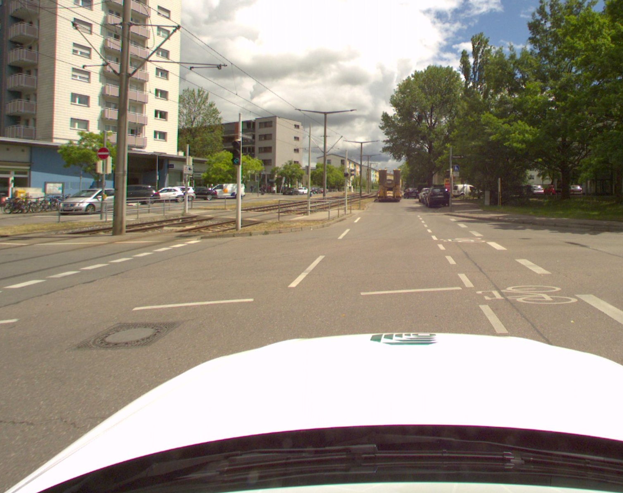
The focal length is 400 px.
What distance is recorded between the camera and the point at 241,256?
32.5ft

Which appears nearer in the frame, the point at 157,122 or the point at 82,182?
the point at 82,182

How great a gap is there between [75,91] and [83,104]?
1.66m

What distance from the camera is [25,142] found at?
4229cm

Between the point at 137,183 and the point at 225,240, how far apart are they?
48148 mm

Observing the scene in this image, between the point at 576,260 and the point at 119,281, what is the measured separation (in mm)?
8594

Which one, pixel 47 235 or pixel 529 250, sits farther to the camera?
pixel 47 235

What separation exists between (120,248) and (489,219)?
1456 cm

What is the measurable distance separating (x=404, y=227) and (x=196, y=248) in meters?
7.68

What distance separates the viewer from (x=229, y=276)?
7783 millimetres

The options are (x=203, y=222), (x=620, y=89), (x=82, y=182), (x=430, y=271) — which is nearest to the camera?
(x=430, y=271)

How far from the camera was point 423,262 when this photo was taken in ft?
26.3

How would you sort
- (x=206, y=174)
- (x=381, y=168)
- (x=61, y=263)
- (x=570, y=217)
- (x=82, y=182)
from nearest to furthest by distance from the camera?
1. (x=61, y=263)
2. (x=570, y=217)
3. (x=381, y=168)
4. (x=82, y=182)
5. (x=206, y=174)

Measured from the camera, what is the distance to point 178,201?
4408 cm

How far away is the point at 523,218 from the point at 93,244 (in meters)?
16.5

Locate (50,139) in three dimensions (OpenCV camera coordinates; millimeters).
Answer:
(-26773, -11568, 48129)

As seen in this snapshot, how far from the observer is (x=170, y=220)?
22.2 meters

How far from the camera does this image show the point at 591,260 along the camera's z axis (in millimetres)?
7439

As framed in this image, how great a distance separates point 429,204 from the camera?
3104cm

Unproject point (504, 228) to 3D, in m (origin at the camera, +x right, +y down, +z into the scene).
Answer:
(7.35, -0.58, 14.24)

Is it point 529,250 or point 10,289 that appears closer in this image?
point 10,289

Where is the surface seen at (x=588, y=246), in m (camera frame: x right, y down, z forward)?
(7.20, 0.10, 9.34)

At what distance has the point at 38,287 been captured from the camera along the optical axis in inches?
301
